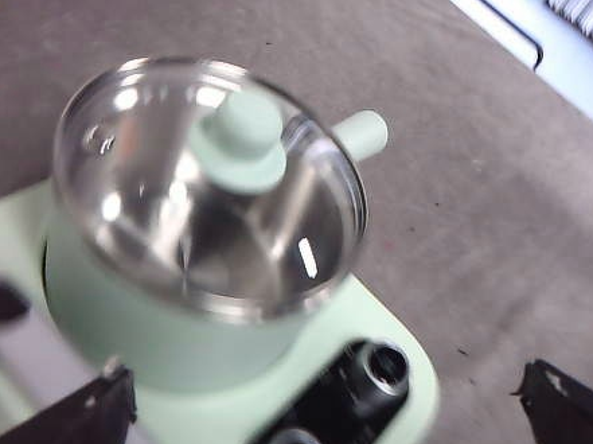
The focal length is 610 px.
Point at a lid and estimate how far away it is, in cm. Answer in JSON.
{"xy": [202, 182], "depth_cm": 28.7}
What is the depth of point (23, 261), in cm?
33.4
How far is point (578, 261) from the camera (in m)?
0.634
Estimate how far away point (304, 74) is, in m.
0.636
